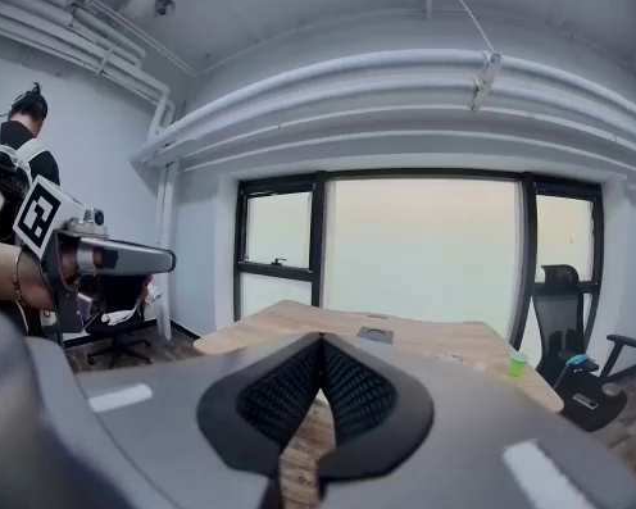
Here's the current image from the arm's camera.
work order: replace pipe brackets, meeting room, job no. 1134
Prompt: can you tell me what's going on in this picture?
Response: a gripper with black textured fingers faces a wooden table in a room with big windows and white ceiling pipes, with a second gripper-like device and a person on the left.

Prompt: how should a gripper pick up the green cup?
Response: close gently around its sides and keep it upright, so it doesn't get crushed or spill.

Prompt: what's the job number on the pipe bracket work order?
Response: job no. 1134

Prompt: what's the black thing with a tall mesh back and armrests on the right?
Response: an office chair

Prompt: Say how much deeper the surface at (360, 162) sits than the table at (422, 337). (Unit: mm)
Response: 430

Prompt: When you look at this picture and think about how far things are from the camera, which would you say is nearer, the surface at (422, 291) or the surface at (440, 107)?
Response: surface at (440, 107)

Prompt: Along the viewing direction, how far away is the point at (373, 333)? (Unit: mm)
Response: 808

